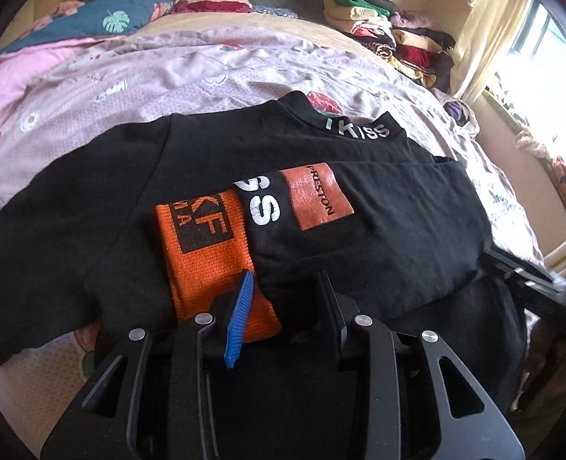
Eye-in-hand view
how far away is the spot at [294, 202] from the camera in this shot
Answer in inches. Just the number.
5.6
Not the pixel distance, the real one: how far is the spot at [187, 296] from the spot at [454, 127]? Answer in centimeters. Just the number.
66.4
